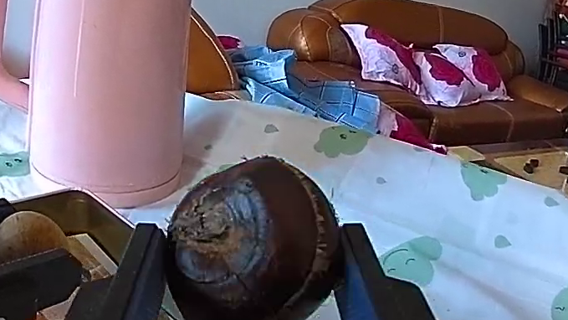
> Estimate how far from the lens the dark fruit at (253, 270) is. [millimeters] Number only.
102
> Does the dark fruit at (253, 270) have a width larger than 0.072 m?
No.
